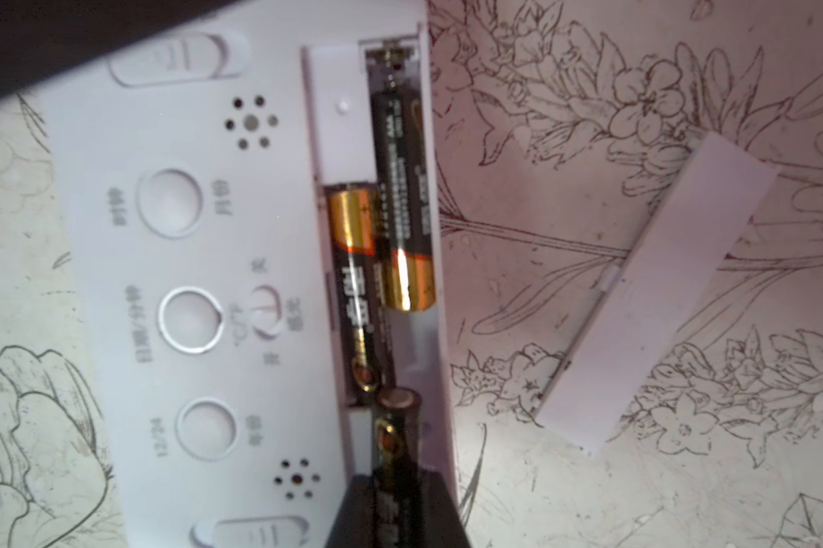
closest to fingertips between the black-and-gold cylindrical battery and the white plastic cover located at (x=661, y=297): the black-and-gold cylindrical battery
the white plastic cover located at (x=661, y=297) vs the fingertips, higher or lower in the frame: higher
